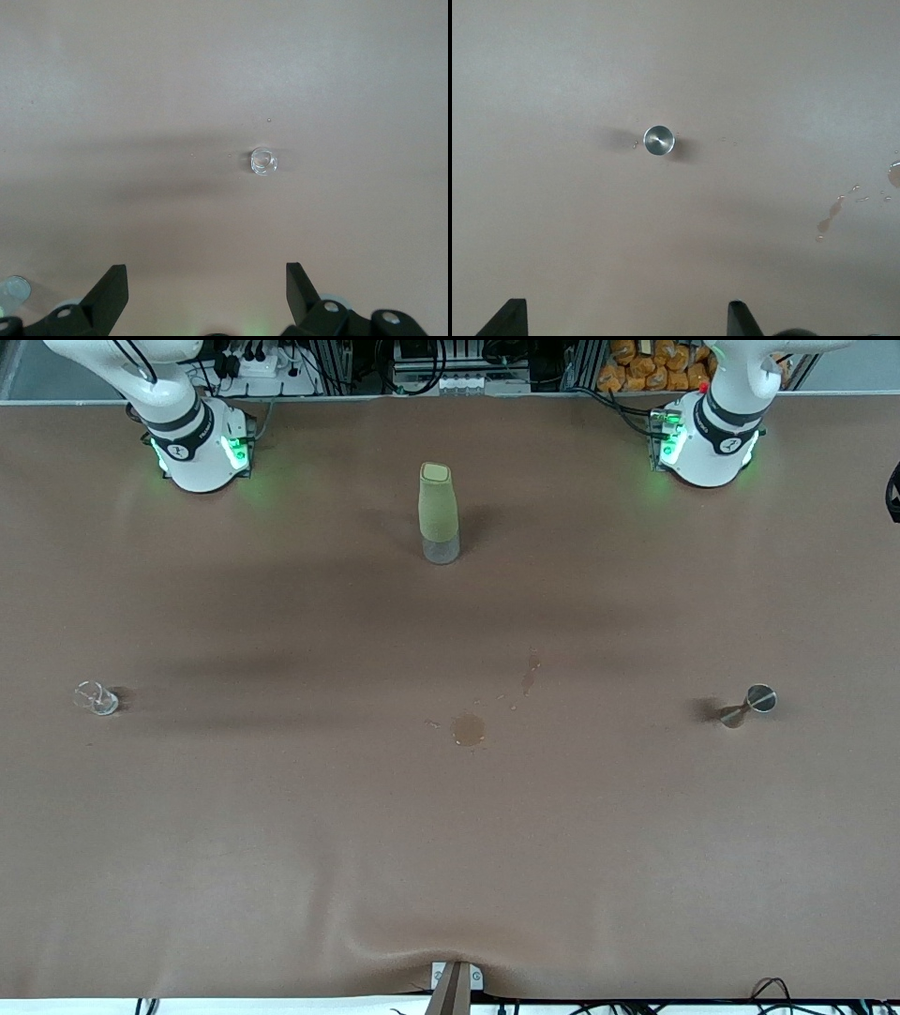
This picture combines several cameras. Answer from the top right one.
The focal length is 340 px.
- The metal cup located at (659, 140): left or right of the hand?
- right
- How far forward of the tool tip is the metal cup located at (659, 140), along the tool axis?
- 15.6 inches
